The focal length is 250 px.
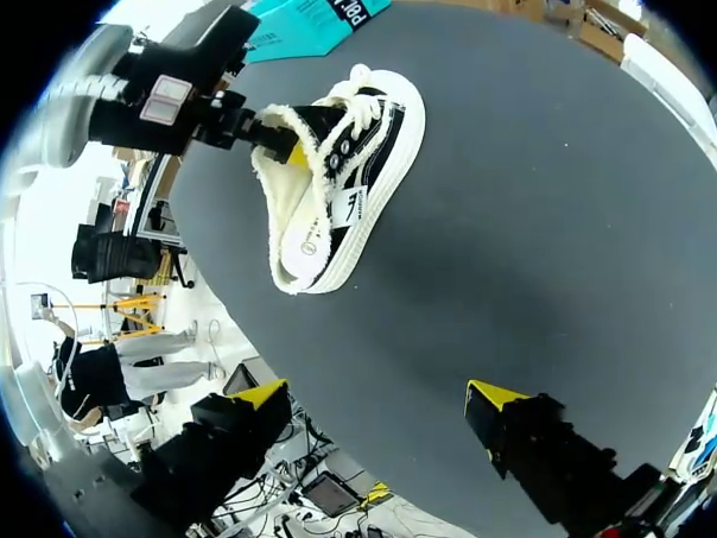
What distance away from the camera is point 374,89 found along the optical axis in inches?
8.03

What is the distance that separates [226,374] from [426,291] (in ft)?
6.005

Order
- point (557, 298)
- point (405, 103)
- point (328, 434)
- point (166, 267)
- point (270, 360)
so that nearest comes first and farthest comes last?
point (557, 298), point (405, 103), point (328, 434), point (270, 360), point (166, 267)

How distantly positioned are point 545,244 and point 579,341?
0.316 feet

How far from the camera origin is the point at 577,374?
14.7 centimetres

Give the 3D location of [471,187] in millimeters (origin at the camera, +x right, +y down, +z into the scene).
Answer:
(106, -80, 211)

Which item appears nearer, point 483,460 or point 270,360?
point 483,460

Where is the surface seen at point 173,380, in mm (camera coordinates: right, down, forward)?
(-1303, 732, 1251)

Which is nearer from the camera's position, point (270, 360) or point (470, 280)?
point (470, 280)

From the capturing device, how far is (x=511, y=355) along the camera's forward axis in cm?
18.0

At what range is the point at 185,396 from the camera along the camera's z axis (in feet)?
6.110

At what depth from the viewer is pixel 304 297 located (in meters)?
0.280

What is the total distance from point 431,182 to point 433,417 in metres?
0.231

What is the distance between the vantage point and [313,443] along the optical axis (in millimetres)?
965

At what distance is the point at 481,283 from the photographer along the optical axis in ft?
0.657

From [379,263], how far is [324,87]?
11.79 inches

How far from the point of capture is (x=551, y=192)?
176 mm

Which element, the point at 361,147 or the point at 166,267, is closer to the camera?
the point at 361,147

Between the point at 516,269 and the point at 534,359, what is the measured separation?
8.3cm

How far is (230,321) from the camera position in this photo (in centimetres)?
151.6

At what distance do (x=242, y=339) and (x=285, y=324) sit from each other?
4.526 ft

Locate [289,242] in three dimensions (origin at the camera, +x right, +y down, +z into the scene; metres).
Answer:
(-0.069, -0.026, 0.240)

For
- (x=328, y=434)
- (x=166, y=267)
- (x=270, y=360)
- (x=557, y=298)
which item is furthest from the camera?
(x=166, y=267)
